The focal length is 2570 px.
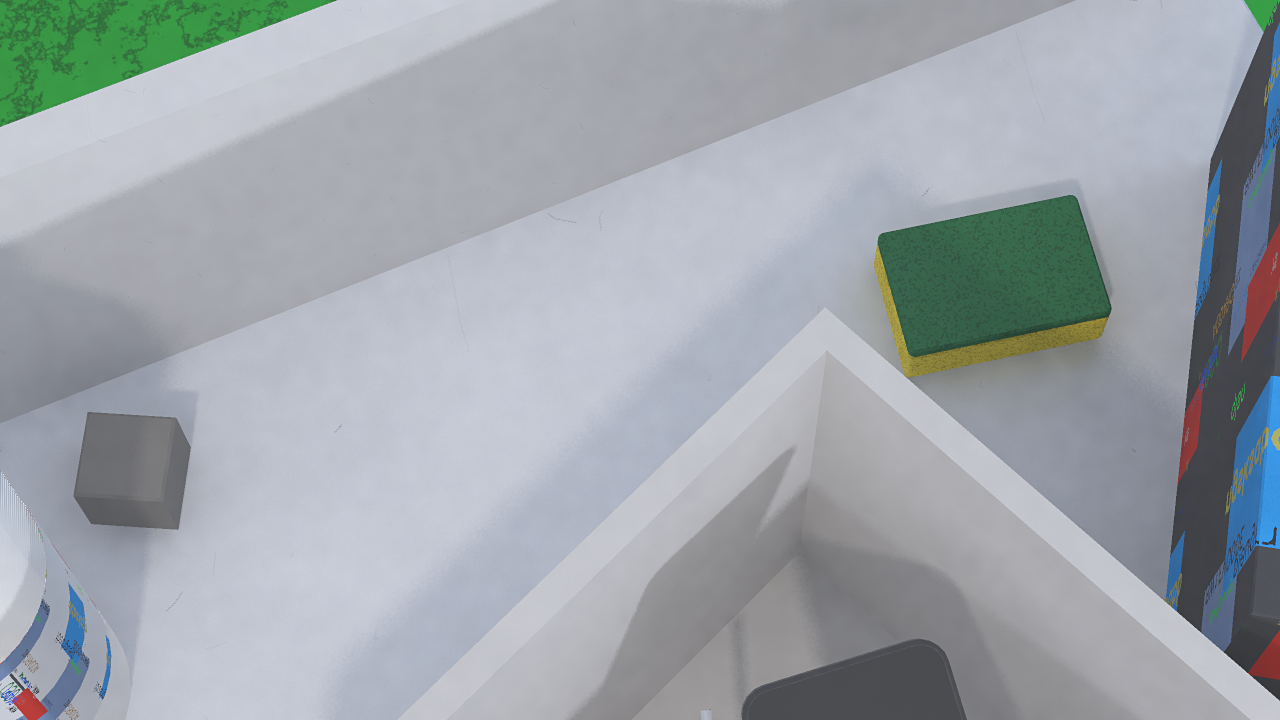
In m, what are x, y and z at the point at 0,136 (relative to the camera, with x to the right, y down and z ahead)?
(-0.236, -0.082, 0.945)

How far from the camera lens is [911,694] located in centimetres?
87.6

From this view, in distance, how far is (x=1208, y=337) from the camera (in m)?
1.068

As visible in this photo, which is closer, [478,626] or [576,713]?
[576,713]

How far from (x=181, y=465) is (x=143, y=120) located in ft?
0.637

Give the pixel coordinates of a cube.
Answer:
(132, 470)

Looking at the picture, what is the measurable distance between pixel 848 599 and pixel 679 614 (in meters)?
0.111

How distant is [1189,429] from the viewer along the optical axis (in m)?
1.081

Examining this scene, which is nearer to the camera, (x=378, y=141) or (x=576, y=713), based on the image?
(x=576, y=713)

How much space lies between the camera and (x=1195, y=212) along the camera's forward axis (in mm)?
1142

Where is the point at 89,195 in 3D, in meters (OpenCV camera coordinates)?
(-0.209, -0.063, 0.975)

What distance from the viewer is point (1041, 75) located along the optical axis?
1170 mm

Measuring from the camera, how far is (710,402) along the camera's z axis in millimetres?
1110

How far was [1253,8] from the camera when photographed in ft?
6.708

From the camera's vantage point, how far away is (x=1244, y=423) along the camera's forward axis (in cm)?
93.8

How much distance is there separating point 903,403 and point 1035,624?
0.107 m

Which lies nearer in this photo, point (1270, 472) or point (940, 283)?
point (1270, 472)

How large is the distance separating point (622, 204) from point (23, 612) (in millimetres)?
360
